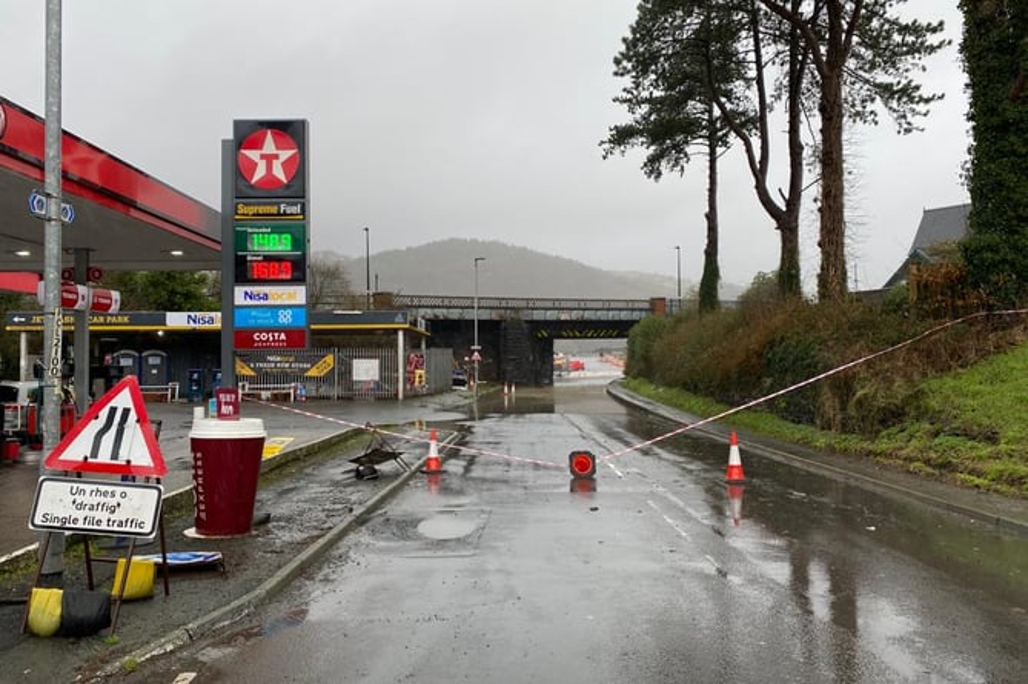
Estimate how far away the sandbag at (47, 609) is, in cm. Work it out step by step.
Edges: (45, 587), (45, 637)
Physical span: about 31.9 cm
Span in the image = 637 - 587 = 50 px
Focal length: about 790 px
Depth = focal length * physical span / span in the image = 790 * 31.9 / 50 = 504.0 cm
